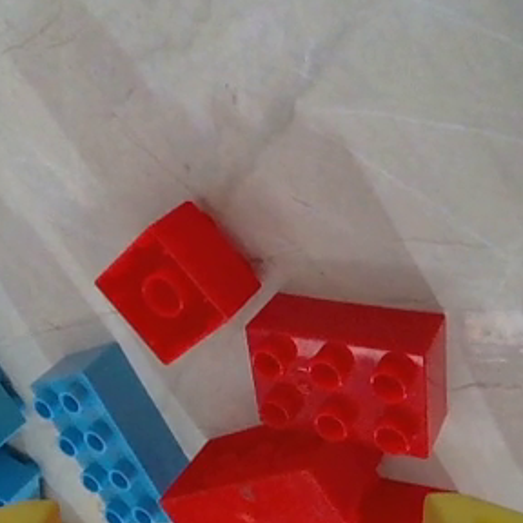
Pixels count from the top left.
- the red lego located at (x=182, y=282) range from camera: 189 mm.
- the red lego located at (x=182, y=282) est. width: 37 mm.
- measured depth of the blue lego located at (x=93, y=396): 236 mm.
